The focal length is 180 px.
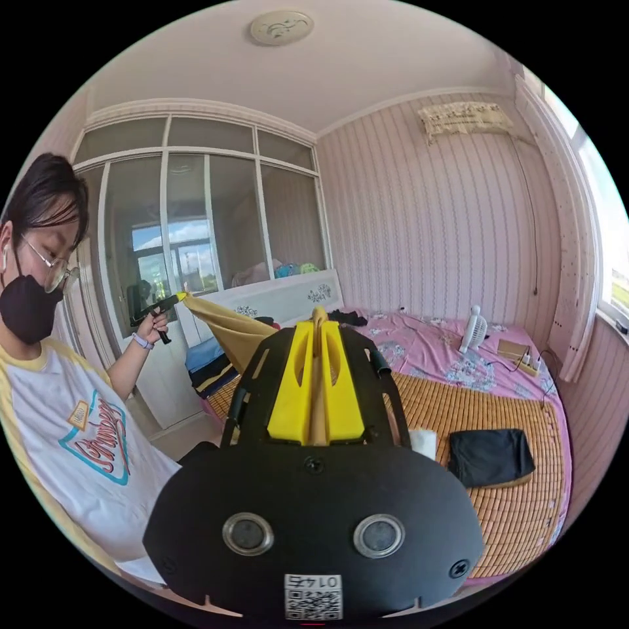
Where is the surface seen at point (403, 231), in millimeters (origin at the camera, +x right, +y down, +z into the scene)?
(994, -1010, 1821)

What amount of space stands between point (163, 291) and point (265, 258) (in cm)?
109.1

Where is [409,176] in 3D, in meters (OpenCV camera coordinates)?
(1.039, -1.591, 1.511)

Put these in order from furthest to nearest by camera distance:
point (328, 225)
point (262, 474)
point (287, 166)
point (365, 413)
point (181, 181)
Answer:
point (328, 225) → point (287, 166) → point (181, 181) → point (365, 413) → point (262, 474)

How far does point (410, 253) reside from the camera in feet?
6.094

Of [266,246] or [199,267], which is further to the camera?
[266,246]

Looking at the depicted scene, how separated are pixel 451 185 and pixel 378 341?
1807mm

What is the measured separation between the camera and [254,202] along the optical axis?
169.2cm

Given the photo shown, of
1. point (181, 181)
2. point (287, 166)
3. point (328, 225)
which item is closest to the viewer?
point (181, 181)

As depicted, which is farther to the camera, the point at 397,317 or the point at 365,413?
the point at 397,317

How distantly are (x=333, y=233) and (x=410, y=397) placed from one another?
2259 mm

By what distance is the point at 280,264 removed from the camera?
2122 mm

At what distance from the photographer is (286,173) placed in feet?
6.241

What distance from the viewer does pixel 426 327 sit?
1.643 meters

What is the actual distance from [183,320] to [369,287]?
2154 millimetres

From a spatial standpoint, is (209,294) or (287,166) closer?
(209,294)

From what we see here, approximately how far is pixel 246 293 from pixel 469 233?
234.9 cm

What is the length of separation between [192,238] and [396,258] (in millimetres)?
2166

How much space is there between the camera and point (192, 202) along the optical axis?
1.245 metres

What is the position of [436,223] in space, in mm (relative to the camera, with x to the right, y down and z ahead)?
(1272, -1029, 1547)

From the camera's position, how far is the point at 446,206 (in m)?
1.398

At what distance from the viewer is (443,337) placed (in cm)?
138.5

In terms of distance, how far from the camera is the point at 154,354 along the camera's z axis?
1.235 m
